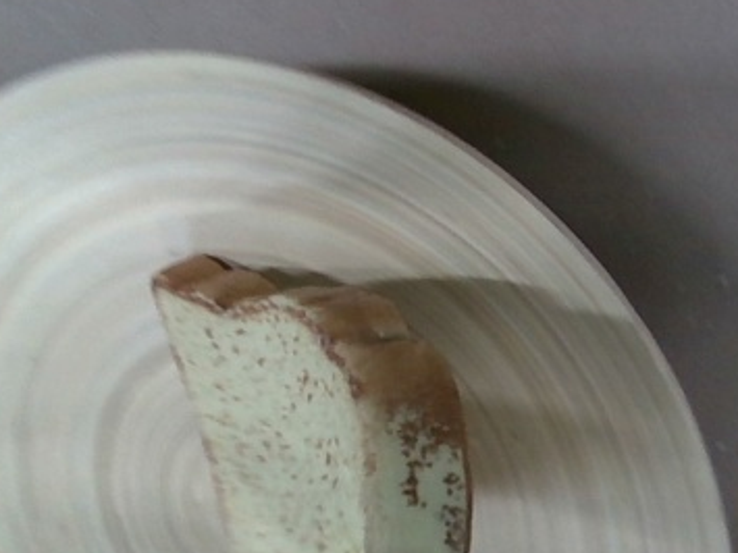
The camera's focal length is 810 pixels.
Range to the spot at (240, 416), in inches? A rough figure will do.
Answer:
8 inches.
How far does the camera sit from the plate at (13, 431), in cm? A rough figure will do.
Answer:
It's about 30 centimeters away.
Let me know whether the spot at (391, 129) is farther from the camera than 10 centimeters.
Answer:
yes
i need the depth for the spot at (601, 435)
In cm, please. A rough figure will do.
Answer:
It's about 20 centimeters away.
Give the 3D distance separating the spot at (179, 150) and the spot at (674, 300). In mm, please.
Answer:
approx 146 millimeters
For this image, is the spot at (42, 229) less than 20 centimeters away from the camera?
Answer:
no
